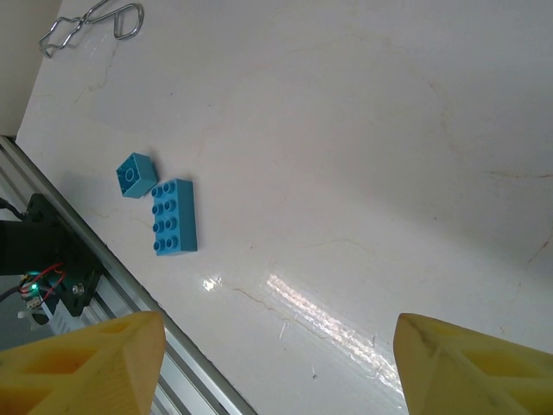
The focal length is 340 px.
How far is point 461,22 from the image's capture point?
0.200 m

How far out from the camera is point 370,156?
0.221 meters

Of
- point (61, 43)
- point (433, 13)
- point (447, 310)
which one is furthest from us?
point (61, 43)

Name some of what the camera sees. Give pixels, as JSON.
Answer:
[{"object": "wire clip", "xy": [91, 21]}]

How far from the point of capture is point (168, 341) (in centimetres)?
30.6

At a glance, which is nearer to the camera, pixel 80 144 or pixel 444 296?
pixel 444 296

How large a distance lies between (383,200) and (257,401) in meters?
0.170

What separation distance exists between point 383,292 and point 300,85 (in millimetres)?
160

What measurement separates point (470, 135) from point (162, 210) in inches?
9.44

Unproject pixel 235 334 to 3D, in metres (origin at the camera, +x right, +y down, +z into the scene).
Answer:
(-0.031, 0.099, 0.264)

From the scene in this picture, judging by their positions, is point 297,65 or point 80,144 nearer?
point 297,65

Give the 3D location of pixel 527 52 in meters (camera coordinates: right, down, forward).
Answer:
(0.135, -0.083, 0.180)

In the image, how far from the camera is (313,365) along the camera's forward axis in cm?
22.6

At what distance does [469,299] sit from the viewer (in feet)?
0.594

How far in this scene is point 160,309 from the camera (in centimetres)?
31.8

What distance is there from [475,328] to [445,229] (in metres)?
0.054

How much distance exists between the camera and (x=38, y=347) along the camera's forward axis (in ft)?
0.230

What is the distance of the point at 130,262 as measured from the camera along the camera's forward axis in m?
0.348
